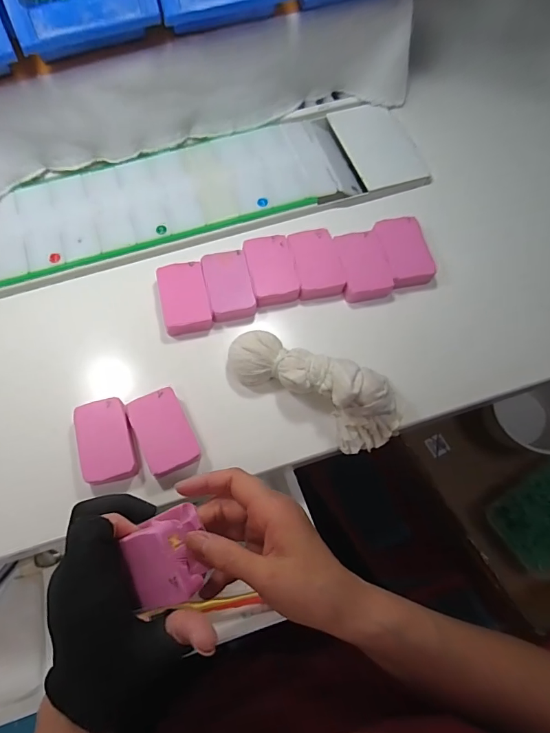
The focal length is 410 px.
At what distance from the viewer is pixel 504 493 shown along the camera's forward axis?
0.615 m

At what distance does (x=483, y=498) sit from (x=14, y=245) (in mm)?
687

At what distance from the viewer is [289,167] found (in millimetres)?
494

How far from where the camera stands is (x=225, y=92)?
1.573ft

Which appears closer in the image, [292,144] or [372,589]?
[372,589]

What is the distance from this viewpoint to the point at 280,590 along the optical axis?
0.230 m

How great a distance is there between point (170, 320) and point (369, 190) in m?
0.279

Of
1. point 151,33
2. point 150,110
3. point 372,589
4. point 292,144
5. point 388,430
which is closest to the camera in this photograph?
point 372,589

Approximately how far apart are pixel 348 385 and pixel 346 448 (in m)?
0.063

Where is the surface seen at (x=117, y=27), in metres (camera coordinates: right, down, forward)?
(-0.142, -0.295, 0.377)

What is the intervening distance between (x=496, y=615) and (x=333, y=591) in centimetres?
43.0

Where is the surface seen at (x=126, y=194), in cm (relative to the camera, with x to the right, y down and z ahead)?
(-16.8, -18.8, 45.8)

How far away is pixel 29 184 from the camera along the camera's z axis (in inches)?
17.96

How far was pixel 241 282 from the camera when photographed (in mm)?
417

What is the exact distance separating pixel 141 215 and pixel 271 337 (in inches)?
8.15

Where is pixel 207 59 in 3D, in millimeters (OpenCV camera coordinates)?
(-73, -307, 444)

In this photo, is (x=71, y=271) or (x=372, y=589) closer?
(x=372, y=589)

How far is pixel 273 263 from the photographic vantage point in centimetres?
43.0

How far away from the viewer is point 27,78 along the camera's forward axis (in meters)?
0.387

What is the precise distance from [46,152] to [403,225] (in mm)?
398

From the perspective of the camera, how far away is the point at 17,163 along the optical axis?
0.445m

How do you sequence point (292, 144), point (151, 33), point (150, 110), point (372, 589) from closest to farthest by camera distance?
point (372, 589), point (151, 33), point (150, 110), point (292, 144)

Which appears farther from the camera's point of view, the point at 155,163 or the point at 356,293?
the point at 155,163
